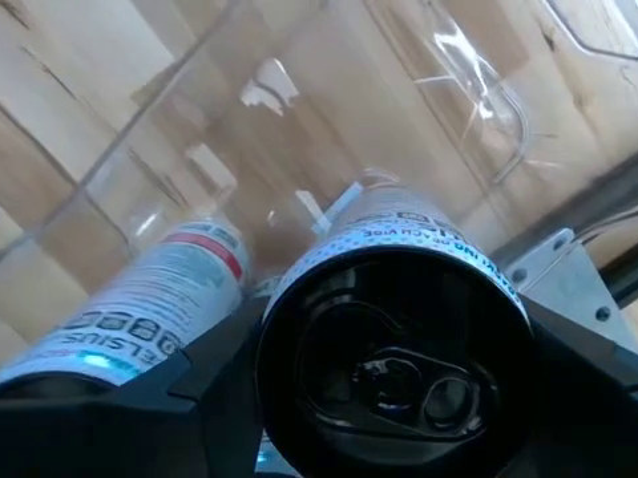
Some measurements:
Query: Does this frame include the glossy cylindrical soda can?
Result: yes
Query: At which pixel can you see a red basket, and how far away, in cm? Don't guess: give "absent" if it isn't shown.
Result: absent
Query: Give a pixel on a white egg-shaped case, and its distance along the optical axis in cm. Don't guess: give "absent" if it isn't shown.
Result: absent
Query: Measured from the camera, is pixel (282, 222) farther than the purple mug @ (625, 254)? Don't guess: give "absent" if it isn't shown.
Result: absent
